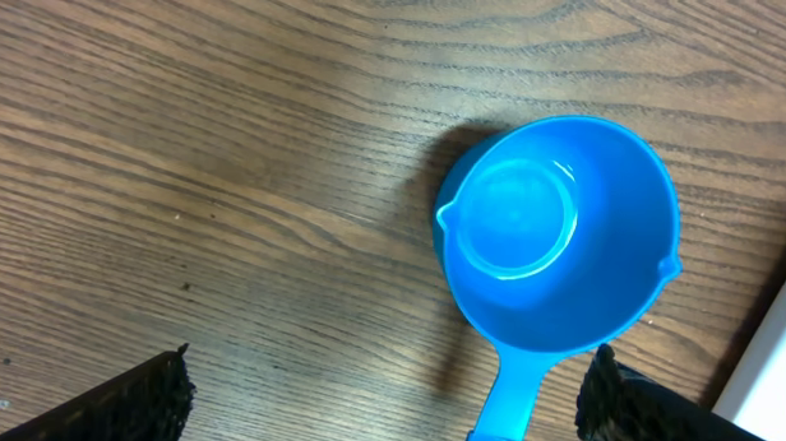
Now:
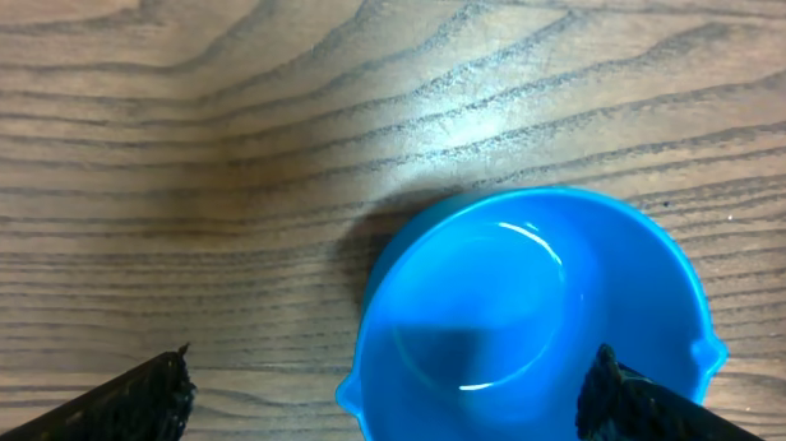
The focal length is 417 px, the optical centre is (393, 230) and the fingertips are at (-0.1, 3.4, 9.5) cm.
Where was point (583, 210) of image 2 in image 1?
[606, 142]
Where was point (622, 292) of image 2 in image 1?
[616, 220]
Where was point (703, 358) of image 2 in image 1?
[665, 270]
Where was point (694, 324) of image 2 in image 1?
[666, 246]
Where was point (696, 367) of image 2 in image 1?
[658, 275]
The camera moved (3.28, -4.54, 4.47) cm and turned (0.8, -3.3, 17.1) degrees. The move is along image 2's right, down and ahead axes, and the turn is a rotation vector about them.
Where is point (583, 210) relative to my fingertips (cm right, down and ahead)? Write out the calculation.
Same point in image 1: (606, 142)
Lens distortion: small
With the camera's turn undone = (606, 142) rotated by (-0.8, 3.3, -17.1) degrees = (600, 82)
Shift in y = 82 - 210 = -128 px
Pixels from centre = 82 - 230 = -148 px
Depth = (focal length * move down - pixels from centre * move ahead) / shift = (417 * (-4.54) - (-148) * 4.47) / (-128) = (-1893.18 - (-661.56)) / (-128) = -1231.62 / (-128) = 9.6 cm
Right of the camera = (x - centre x) * depth / focal length = (583 - 393) * 9.6 / 417 = 4.4 cm
Down from the camera = (y - centre y) * depth / focal length = (210 - 230) * 9.6 / 417 = -0.5 cm
From the fingertips = (right, down, depth) - fingertips = (4.4, -0.5, 9.6) - (-0.1, 3.4, 9.5) = (4.5, -3.9, 0.1) cm
Between the fingers? no
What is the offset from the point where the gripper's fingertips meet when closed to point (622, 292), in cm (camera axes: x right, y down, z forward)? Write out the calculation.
Same point in image 1: (616, 220)
Lens distortion: small
With the camera's turn undone = (616, 220) rotated by (-0.8, 3.3, -17.1) degrees = (635, 155)
Shift in y = 155 - 292 = -137 px
Pixels from centre = 155 - 230 = -75 px
Depth = (focal length * move down - pixels from centre * move ahead) / shift = (417 * (-4.54) - (-75) * 4.47) / (-137) = (-1893.18 - (-335.25)) / (-137) = -1557.93 / (-137) = 11.4 cm
Right of the camera = (x - centre x) * depth / focal length = (622 - 393) * 11.4 / 417 = 6.3 cm
Down from the camera = (y - centre y) * depth / focal length = (292 - 230) * 11.4 / 417 = 1.7 cm
From the fingertips = (right, down, depth) - fingertips = (6.3, 1.7, 11.4) - (-0.1, 3.4, 9.5) = (6.4, -1.7, 1.9) cm
Between the fingers? no
